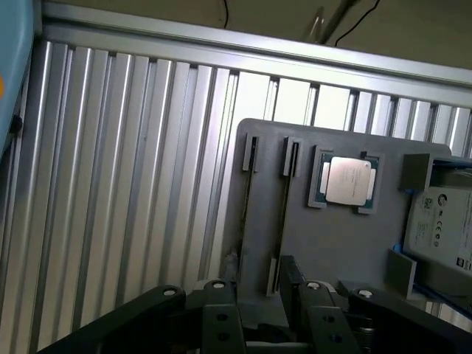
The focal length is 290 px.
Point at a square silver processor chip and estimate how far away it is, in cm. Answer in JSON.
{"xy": [349, 173], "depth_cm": 26.4}
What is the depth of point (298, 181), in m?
0.276
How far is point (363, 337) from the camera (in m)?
0.093
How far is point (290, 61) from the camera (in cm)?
28.6
